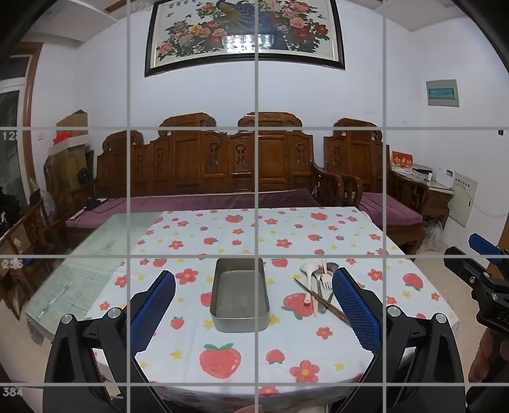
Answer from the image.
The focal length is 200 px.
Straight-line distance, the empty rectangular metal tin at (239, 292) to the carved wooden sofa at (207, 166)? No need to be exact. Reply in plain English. The Euclidean distance from the empty rectangular metal tin at (239, 292) to the carved wooden sofa at (207, 166) measures 127 centimetres.
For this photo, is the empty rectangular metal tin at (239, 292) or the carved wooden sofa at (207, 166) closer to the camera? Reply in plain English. Weighing the empty rectangular metal tin at (239, 292) against the carved wooden sofa at (207, 166) for camera distance, the nearer is the empty rectangular metal tin.
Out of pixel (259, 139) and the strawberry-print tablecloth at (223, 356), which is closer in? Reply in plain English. Checking pixel (259, 139) against the strawberry-print tablecloth at (223, 356), the one with less depth is the strawberry-print tablecloth at (223, 356).
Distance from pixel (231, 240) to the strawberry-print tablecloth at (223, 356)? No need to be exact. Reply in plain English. The distance of the strawberry-print tablecloth at (223, 356) from pixel (231, 240) is about 43 centimetres.
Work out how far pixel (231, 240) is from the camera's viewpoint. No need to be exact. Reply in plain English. Pixel (231, 240) sits 70 centimetres from the camera.
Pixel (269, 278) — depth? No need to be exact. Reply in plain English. The distance from the camera to pixel (269, 278) comes out to 52 centimetres.
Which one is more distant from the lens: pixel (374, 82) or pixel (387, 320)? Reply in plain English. Of pixel (374, 82) and pixel (387, 320), the one with the larger depth is pixel (374, 82).
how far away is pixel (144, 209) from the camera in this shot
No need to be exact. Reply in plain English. From the lens, pixel (144, 209) is about 126 centimetres away.
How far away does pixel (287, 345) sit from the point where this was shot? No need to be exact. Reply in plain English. Along the camera's viewing axis, pixel (287, 345) is 33 centimetres out.
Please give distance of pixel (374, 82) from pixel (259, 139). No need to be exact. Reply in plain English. The straight-line distance between pixel (374, 82) and pixel (259, 139) is 129 centimetres.
